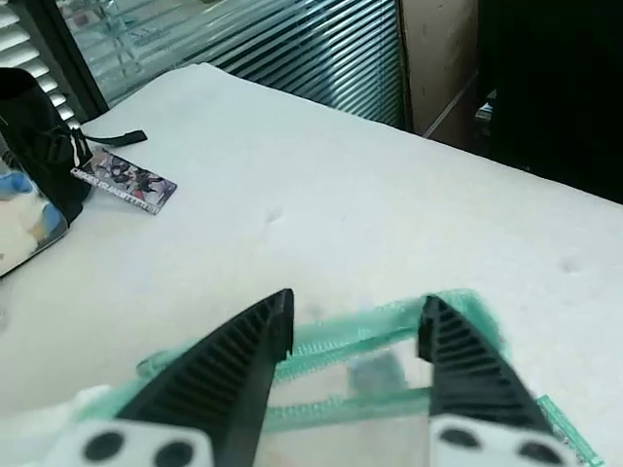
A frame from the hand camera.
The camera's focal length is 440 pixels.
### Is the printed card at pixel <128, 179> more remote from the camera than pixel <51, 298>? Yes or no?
Yes.

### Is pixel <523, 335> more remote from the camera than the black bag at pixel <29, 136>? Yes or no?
No.

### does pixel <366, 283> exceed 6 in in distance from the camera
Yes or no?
Yes.

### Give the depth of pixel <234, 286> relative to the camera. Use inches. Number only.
15.6

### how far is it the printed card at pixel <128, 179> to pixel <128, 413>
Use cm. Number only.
44.6

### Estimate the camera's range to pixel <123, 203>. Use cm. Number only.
48.1

